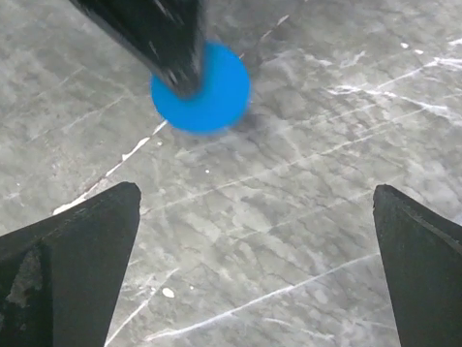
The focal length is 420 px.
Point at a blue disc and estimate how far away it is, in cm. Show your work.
Position in the image: (206, 113)
Edges: (165, 118), (244, 67)
Apparent size = sqrt((244 - 165)^2 + (118 - 67)^2) = 94 px
Actual size ≈ 4.8 cm
Distance from the camera = focal length * actual size / apparent size = 420 * 4.8 / 94 = 21.4 cm
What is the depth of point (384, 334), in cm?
27.0
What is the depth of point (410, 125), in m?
0.28
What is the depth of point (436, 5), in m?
0.29
